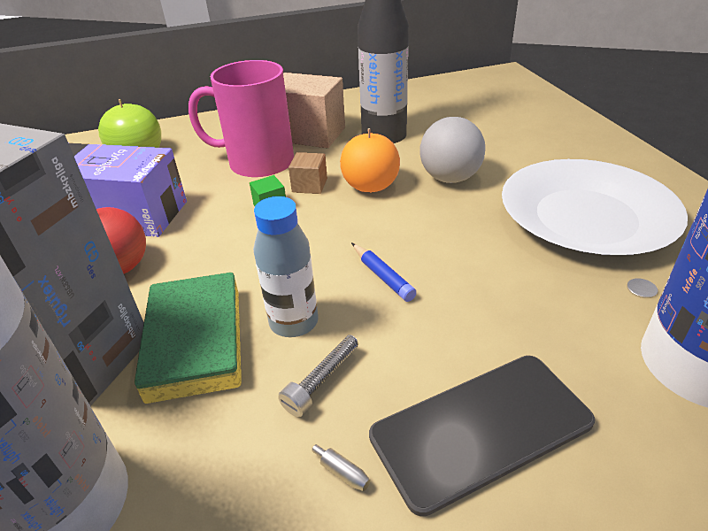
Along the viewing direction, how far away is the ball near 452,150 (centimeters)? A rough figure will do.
56 centimeters.
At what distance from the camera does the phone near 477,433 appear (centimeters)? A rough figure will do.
36 centimeters.
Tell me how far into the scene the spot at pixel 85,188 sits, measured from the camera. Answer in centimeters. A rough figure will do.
35 centimeters.
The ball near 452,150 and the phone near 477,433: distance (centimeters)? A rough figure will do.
31 centimeters.
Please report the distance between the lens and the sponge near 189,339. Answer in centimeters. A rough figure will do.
41 centimeters.
